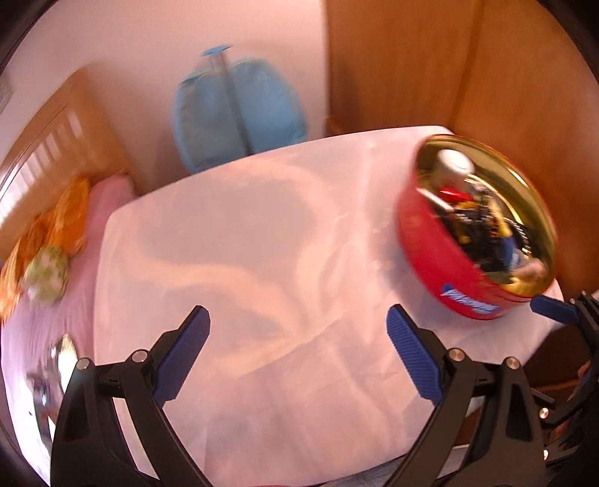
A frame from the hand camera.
Input: checking depth order, point (136,320) or point (126,159) nearer the camera?
Output: The closer one is point (136,320).
Input: Camera-to-point (356,436) range in centimeters?
Output: Close to 16.9 centimeters.
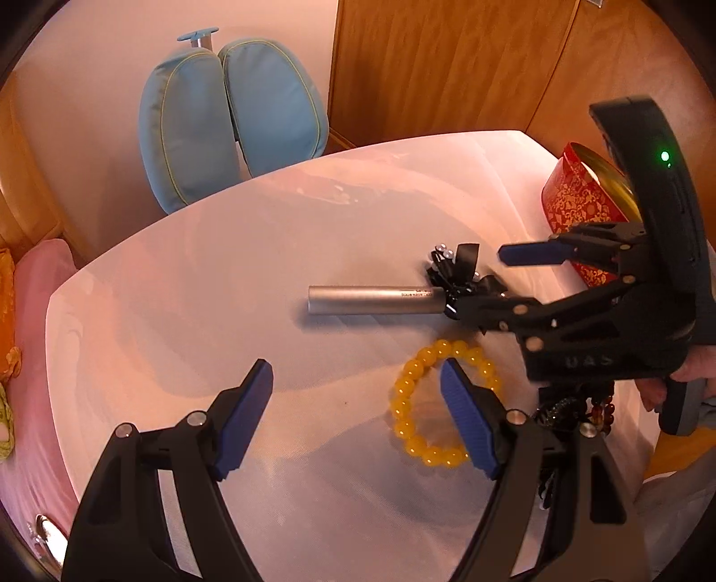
Input: checking depth order, point (315,488) or point (146,325) nearer the camera?
Output: The closer one is point (315,488).
Input: Camera-to-point (497,471) range in centimeters?
Output: Close to 5.8 centimeters.
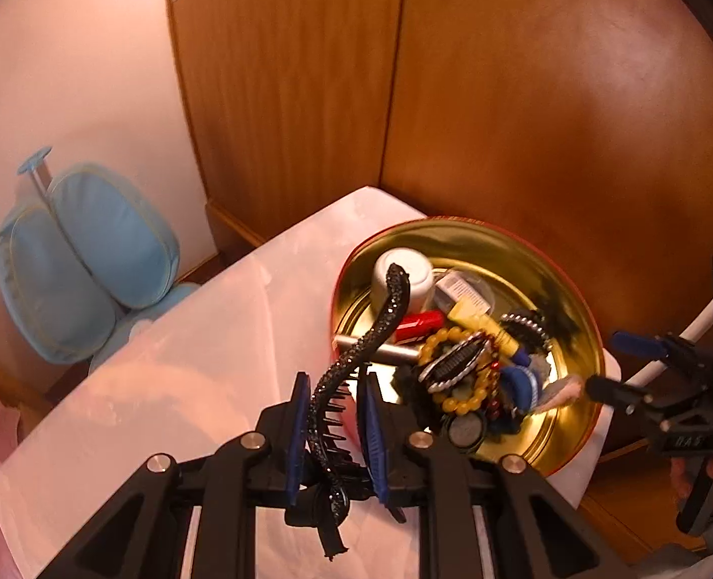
Input: checking depth order, point (323,166) or point (564,123) nearer the camera?
Output: The closer one is point (564,123).
Input: Camera-to-point (522,189) range in centimeters?
Output: Close to 34.6 centimeters.
